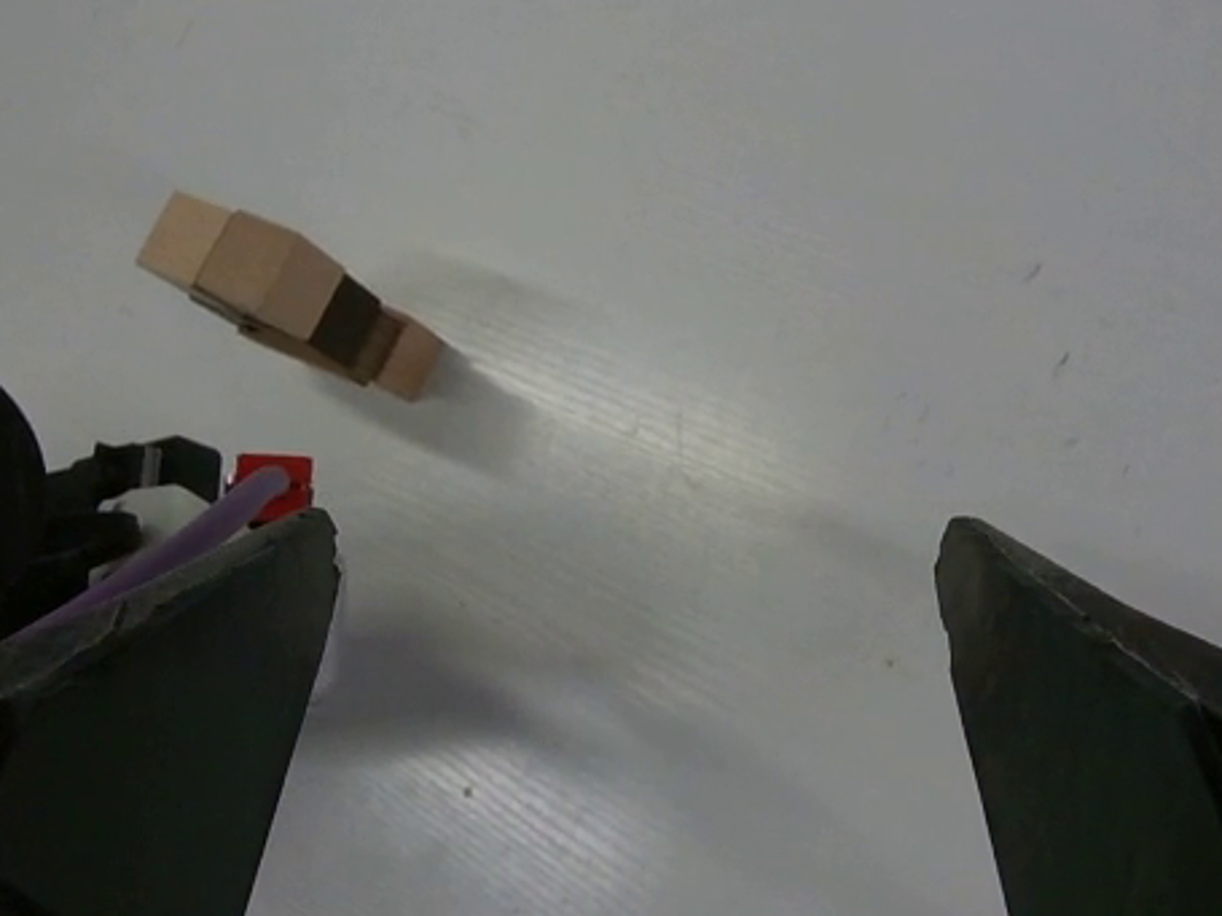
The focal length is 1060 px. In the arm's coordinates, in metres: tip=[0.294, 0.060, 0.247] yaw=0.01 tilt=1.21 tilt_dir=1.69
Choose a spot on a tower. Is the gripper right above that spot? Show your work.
Tower: at (288, 296)
Going straight down, the gripper lands at: (844, 666)
Offset right in the image ≈ -0.172 m
Offset up in the image ≈ 0.118 m
Image right, in the arm's axes = (cos(yaw), sin(yaw)) = (cos(0.01), sin(0.01)) = (1.000, 0.010)
Image up, in the arm's axes = (-sin(yaw), cos(yaw)) = (-0.010, 1.000)
Move = offset right * image right + offset up * image up = -0.172 * (1.000, 0.010) + 0.118 * (-0.010, 1.000) = (-0.173, 0.116) m
New position = tip + move = (0.294, 0.060) + (-0.173, 0.116) = (0.121, 0.176) m
Distance to move = sqrt((-0.173)^2 + 0.116^2) = 0.208 m
Lined up (within 0.02 m)? 0.208 >= 0.02, so no
